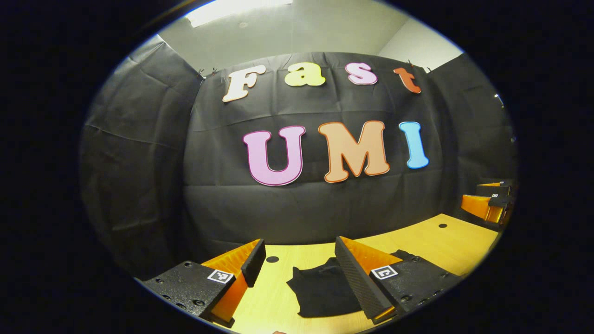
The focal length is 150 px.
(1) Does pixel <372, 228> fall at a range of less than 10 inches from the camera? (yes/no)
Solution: No.
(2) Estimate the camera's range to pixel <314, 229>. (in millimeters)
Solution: Roughly 602 millimeters.
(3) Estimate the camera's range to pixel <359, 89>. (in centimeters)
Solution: Roughly 63.3 centimeters.
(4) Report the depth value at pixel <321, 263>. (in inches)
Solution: Roughly 16.9 inches.
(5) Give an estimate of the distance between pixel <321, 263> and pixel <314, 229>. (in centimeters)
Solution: Roughly 19.1 centimeters.
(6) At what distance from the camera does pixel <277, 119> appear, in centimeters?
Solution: Roughly 65.6 centimeters.
